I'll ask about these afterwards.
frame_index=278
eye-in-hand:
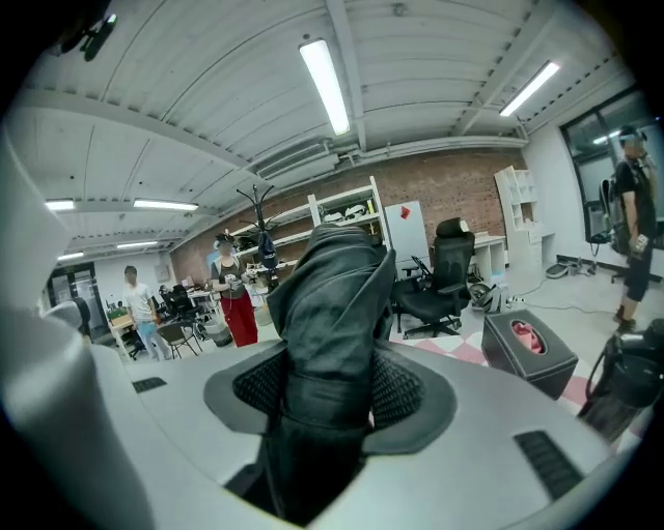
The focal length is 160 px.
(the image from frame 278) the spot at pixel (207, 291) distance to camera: 394 cm
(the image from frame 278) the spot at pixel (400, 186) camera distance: 269 cm
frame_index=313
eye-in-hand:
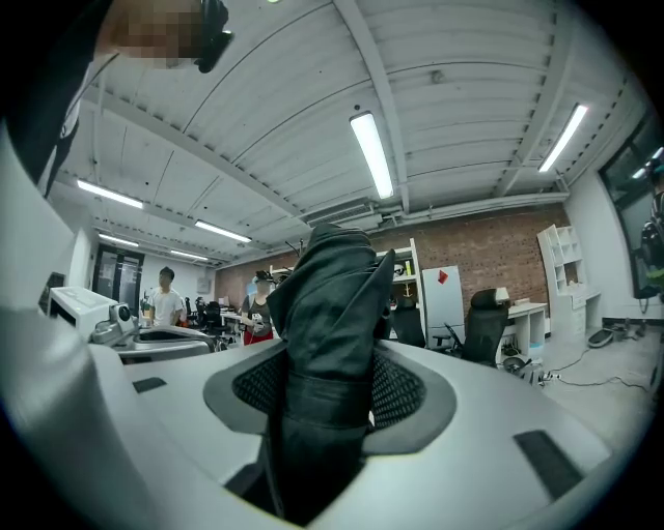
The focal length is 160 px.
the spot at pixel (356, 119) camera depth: 101 cm
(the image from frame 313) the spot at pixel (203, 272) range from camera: 515 cm
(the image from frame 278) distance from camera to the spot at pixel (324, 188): 302 cm
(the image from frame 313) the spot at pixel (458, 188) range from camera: 222 cm
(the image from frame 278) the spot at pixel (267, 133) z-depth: 179 cm
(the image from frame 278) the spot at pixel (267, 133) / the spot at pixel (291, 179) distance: 110 cm
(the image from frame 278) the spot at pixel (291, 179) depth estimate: 286 cm
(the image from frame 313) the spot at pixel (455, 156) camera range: 161 cm
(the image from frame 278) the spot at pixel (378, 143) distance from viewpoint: 259 cm
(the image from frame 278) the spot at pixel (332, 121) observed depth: 142 cm
